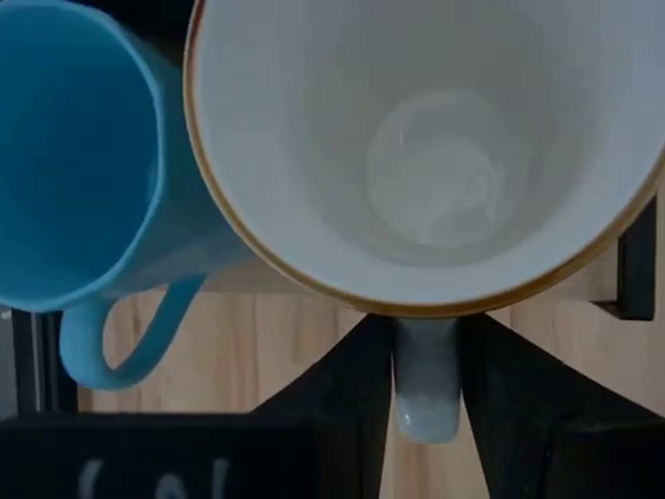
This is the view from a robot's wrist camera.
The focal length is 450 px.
lens-to-mug at (85, 222) distance: 17.1 centimeters
pre-approach end effector alignment for the mug at (85, 222): 12.8 centimeters to the left, then 0.8 centimeters up
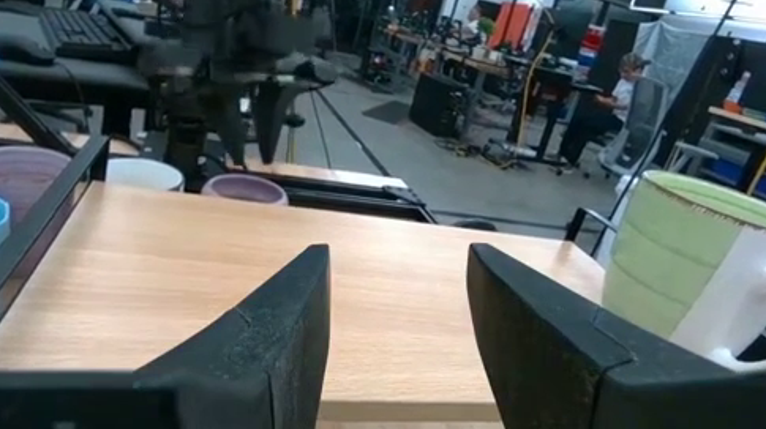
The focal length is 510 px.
lens-to-mug at (716, 251) distance: 22.8 centimeters
